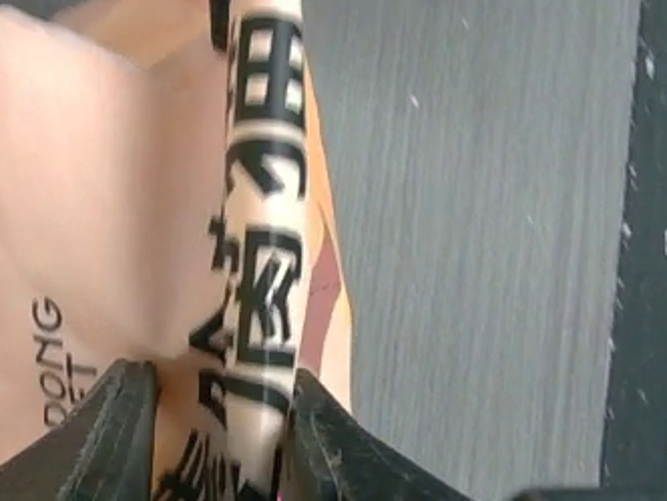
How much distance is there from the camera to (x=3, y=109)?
13.9 cm

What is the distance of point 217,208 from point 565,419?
274 millimetres

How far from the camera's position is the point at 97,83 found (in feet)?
0.471

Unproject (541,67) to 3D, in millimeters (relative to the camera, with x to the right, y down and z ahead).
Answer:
(97, -86, 392)

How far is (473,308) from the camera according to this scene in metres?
0.352

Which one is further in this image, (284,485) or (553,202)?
(553,202)

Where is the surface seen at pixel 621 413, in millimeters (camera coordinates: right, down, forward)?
(135, 77, 388)

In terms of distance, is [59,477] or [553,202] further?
[553,202]

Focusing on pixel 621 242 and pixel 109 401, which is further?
pixel 621 242

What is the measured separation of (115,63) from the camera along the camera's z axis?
0.476 ft

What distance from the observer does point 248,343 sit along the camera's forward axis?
0.113m

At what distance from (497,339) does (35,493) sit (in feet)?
0.969

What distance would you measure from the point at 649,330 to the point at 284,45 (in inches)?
13.25

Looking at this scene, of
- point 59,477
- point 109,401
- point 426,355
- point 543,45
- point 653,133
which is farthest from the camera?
point 653,133

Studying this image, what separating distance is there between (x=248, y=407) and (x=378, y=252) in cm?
22.0

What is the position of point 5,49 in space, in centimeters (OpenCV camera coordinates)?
(-6.0, -3.7, 13.8)

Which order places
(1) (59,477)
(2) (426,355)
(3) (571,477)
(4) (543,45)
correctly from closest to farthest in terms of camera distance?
(1) (59,477)
(2) (426,355)
(3) (571,477)
(4) (543,45)

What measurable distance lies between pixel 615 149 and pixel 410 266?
140 mm

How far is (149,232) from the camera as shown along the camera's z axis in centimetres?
14.4

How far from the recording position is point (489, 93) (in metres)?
0.373

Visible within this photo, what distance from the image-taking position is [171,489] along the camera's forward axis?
13.7 centimetres

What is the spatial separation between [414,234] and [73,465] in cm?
26.2

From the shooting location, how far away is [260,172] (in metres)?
0.115
